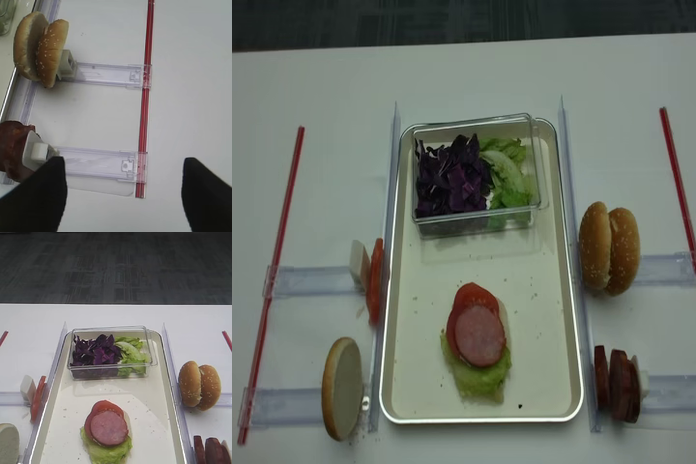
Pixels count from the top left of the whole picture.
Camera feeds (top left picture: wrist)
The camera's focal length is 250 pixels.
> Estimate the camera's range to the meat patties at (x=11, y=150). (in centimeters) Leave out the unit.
26.3
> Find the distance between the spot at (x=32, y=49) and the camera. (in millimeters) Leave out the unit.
305
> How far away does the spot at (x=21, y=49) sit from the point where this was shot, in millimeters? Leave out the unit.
290
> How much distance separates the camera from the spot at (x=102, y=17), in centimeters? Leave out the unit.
41.3
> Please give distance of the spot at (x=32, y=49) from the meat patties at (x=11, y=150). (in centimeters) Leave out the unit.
12.4
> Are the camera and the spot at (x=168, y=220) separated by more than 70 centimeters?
no
